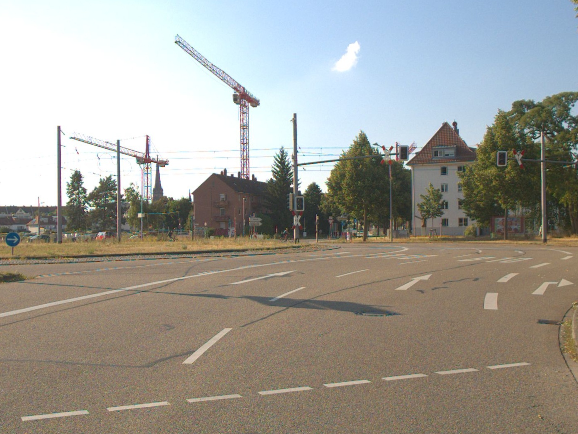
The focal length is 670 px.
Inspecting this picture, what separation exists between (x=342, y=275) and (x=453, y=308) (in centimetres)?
759

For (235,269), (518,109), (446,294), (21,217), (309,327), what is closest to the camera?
(309,327)

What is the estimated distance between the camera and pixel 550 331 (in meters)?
9.89

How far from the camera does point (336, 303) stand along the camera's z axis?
1331 cm

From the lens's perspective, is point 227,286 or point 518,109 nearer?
point 227,286

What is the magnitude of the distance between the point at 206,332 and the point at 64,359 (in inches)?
96.4

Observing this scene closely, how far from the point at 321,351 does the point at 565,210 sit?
75.1m

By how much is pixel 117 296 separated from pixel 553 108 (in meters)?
59.2

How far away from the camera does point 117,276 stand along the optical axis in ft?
64.2

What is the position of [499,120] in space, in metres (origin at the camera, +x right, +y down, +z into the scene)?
(19.08, -8.34, 61.53)

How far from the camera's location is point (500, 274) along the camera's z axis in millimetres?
19983

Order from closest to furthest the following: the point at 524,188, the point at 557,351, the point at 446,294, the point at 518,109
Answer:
1. the point at 557,351
2. the point at 446,294
3. the point at 524,188
4. the point at 518,109

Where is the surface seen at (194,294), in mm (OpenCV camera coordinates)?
(-2110, 1660, 14794)

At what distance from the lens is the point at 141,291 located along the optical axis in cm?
1570

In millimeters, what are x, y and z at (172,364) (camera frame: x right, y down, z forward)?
(-1282, 1547, 7298)

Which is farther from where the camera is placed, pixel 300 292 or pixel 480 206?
pixel 480 206

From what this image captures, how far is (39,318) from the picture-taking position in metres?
10.9

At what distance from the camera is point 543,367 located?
7.43m

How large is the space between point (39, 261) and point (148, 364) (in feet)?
67.9

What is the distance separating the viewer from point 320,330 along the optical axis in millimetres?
9906

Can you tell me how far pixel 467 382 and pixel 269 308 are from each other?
6.18 meters

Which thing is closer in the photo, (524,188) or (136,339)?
(136,339)

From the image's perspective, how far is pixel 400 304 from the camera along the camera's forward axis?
12.9m
